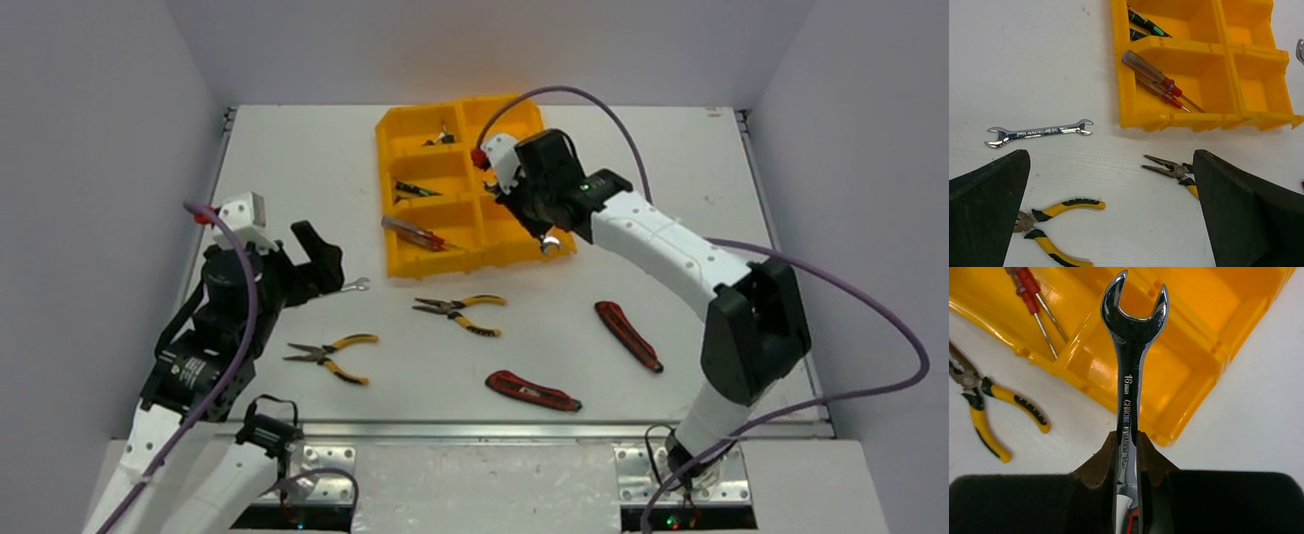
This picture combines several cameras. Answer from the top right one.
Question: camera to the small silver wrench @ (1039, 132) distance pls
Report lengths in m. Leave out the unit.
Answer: 0.384

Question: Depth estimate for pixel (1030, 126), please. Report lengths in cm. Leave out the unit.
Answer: 38.2

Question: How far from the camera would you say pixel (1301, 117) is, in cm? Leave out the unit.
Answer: 45.1

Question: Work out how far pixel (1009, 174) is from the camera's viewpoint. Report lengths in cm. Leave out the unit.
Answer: 12.4

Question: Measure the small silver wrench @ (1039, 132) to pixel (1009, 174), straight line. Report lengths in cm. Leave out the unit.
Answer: 27.0

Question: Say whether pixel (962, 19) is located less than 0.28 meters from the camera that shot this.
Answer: no

